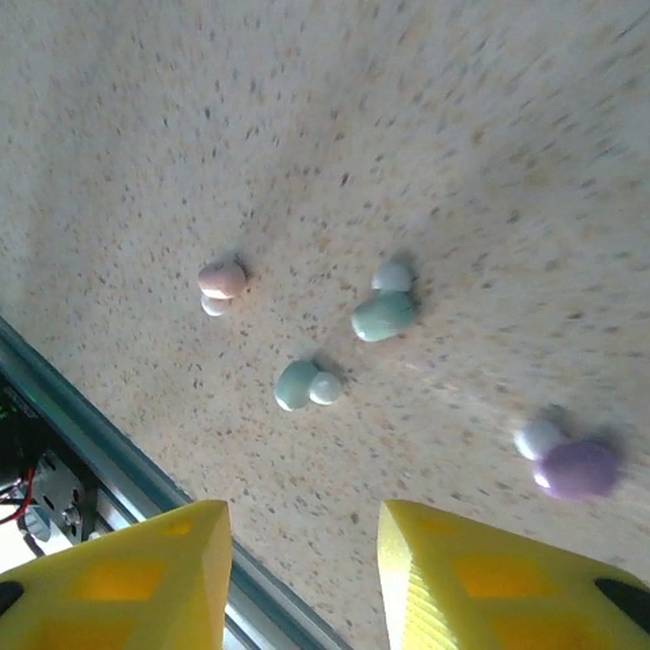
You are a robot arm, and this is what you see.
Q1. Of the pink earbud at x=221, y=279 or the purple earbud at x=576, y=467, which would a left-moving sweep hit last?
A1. The pink earbud

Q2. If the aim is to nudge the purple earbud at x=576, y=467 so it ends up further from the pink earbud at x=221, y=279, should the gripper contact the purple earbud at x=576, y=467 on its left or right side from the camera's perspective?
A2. Left

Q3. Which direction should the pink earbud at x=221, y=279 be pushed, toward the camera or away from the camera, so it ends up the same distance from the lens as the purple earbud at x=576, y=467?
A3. Toward the camera

